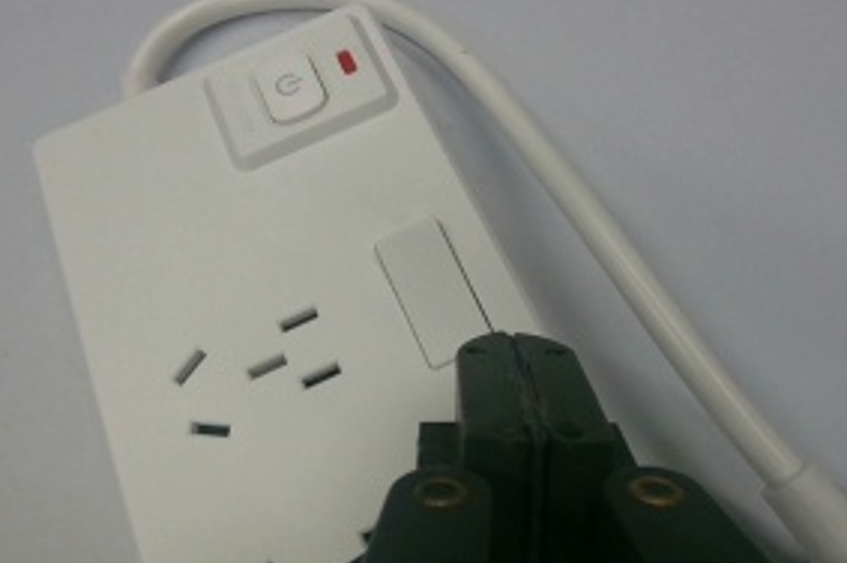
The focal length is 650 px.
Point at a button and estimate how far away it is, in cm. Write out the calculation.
Pixel: (294, 94)
Edge pixels: (263, 100), (317, 74)
Apparent size = sqrt((317 - 263)^2 + (100 - 74)^2) = 60 px
True size ≈ 1.3 cm
Depth = focal length * true size / apparent size = 650 * 1.3 / 60 = 14.1 cm
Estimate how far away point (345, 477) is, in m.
0.118
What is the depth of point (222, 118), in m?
0.143
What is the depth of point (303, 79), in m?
0.142
